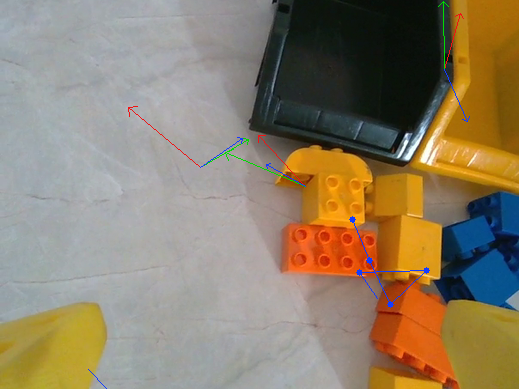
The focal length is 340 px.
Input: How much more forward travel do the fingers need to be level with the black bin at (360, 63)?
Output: About 0.252 m.
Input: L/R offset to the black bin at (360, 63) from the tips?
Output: From here, 0.081 m right.
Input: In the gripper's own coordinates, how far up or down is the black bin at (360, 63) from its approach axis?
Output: 0.044 m up in the wrist view.
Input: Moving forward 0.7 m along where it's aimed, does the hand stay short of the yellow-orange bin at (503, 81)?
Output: no
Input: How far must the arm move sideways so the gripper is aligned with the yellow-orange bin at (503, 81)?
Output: About 0.223 m right, I think.
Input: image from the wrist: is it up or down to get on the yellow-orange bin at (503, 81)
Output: Up, toward the yellow-orange bin at (503, 81).
